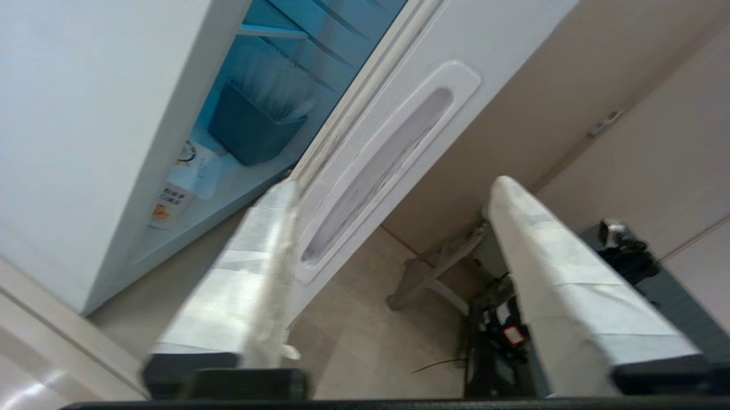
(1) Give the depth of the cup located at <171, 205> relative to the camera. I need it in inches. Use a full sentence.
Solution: The distance from the camera to the cup located at <171, 205> is 13.2 in.
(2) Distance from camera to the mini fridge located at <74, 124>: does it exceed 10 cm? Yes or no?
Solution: Yes
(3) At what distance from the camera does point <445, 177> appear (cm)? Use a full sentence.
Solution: Point <445, 177> sits 180.4 cm from the camera.
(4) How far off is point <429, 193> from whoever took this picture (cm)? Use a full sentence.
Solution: The z-distance from the camera to point <429, 193> is 185.9 cm.
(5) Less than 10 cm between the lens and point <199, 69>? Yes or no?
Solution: No
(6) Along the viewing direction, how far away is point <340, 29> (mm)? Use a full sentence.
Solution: The camera sees point <340, 29> at a depth of 463 mm.
